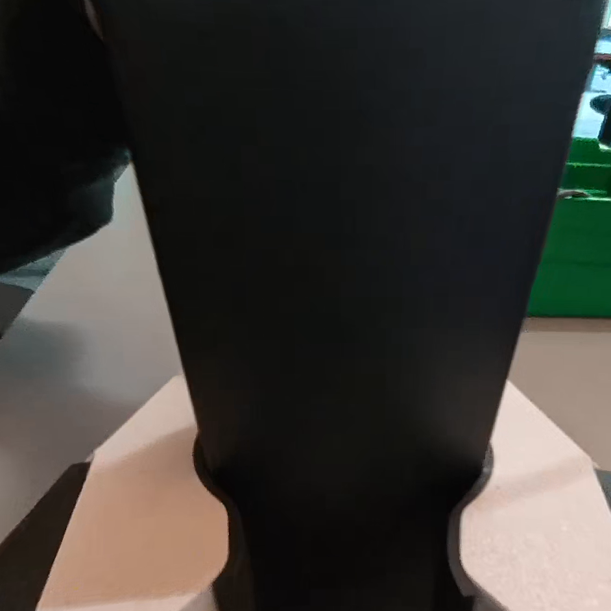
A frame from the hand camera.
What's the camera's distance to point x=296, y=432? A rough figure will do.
~8 cm
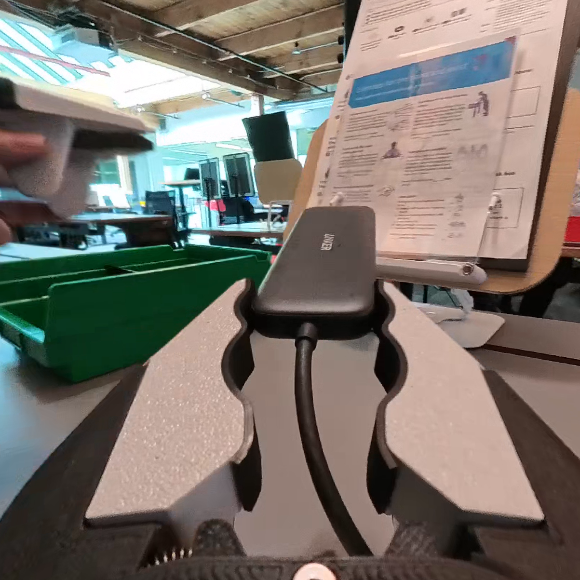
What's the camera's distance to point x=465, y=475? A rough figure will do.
~6 cm
